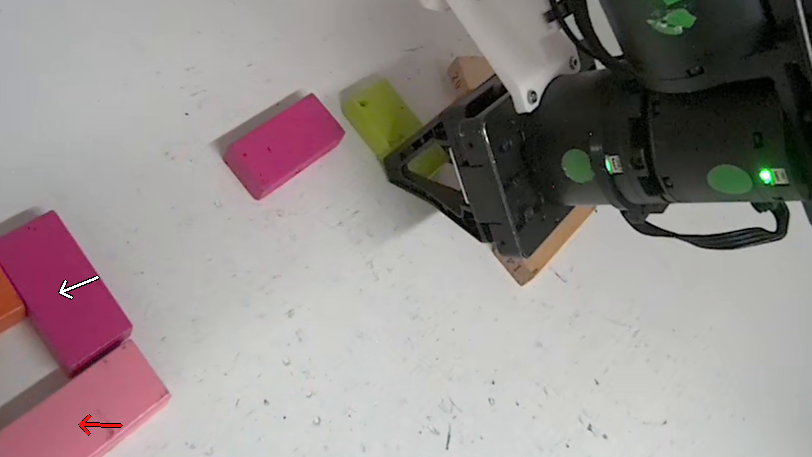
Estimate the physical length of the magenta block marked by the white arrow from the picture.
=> ~6.1 cm
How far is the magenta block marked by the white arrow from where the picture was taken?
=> ~28.0 cm
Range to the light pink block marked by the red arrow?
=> ~26.1 cm
